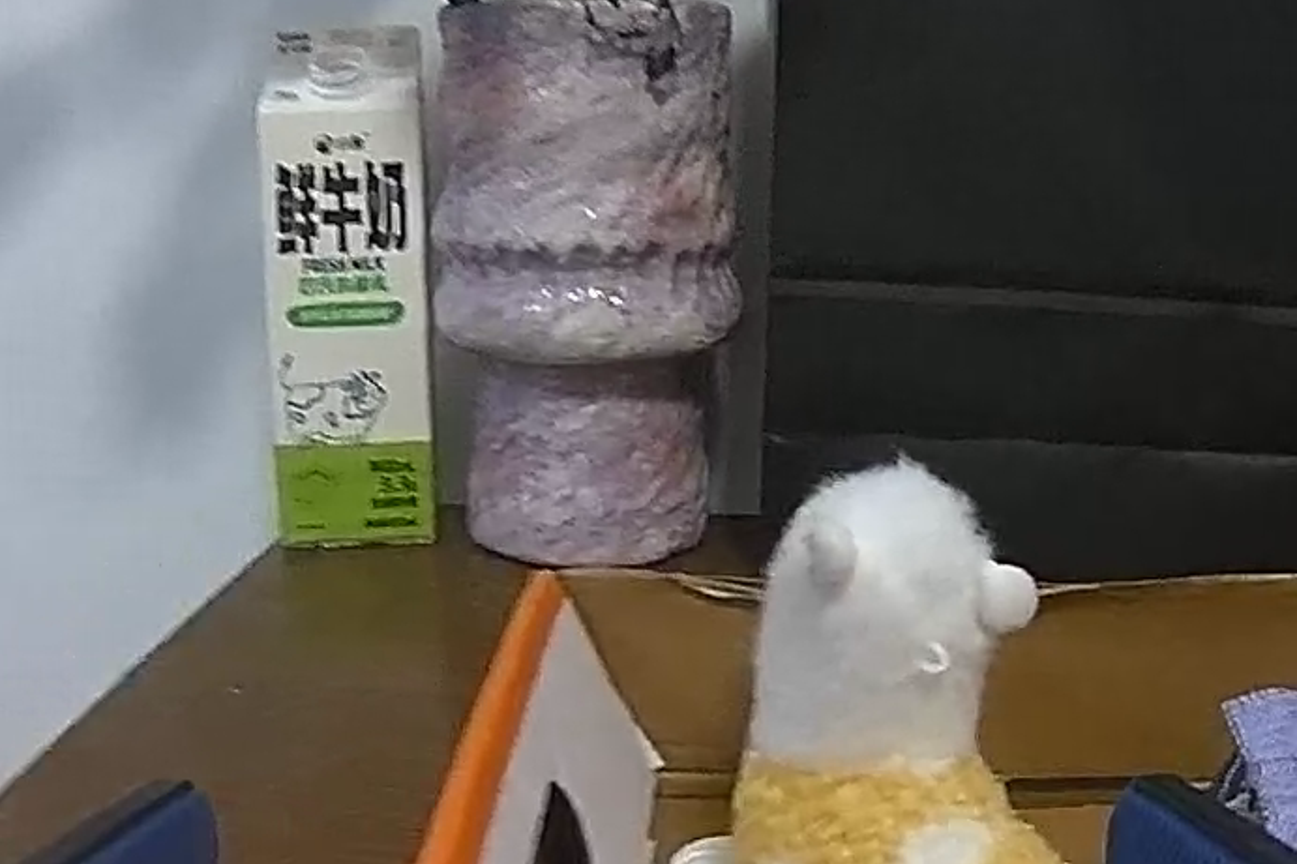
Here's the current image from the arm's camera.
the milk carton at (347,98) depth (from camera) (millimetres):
592
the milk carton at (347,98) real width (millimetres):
72
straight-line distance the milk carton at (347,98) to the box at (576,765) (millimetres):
362
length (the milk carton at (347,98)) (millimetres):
232
